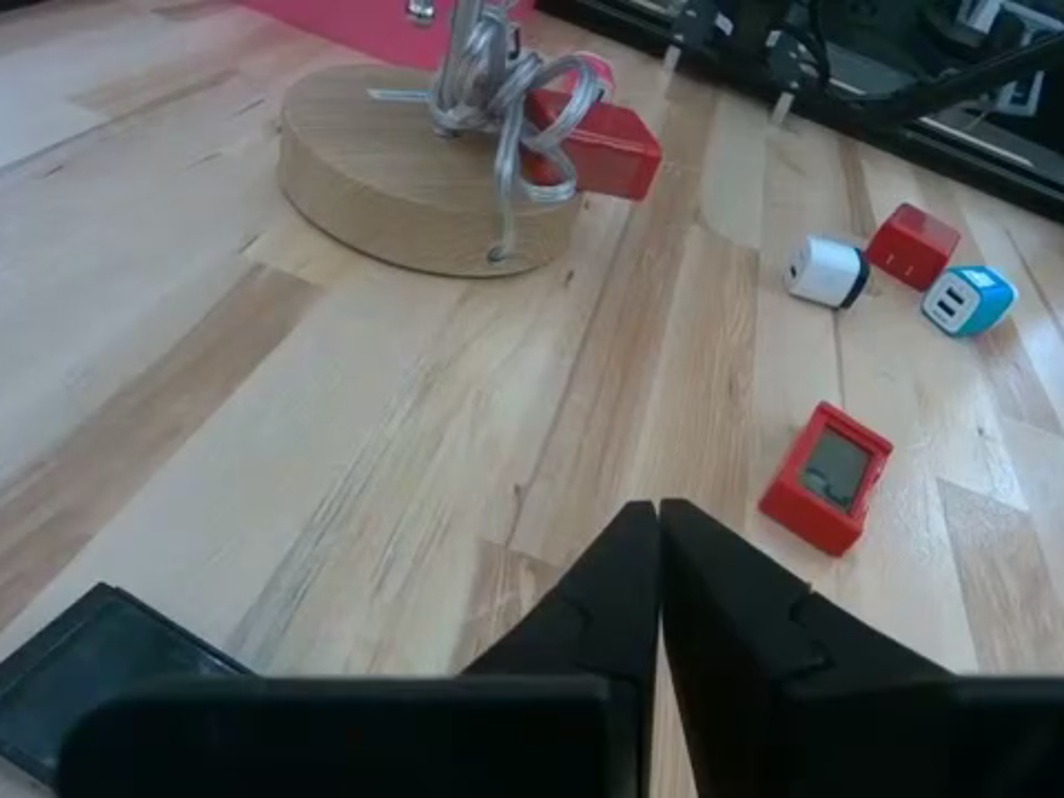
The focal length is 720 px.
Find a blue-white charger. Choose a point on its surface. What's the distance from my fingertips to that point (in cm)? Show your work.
Where the fingertips would meet: pixel (665, 532), depth ≈ 11.0 cm
Blue-white charger: pixel (972, 298), depth ≈ 40.9 cm
Ahead = object depth - fingertip depth = 40.9 - 11.0 = 29.9 cm
Right of the fingertips ≈ 20.3 cm
Down from the fingertips ≈ -8.1 cm
Straight-line distance = √(ahead² + right² + down²) = √(29.9² + 20.3² + (-8.1)²) = 37.0 cm
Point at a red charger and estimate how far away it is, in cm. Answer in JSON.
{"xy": [912, 247], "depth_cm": 45.1}
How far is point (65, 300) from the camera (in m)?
0.236
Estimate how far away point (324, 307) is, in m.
0.273
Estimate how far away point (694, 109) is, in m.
0.579
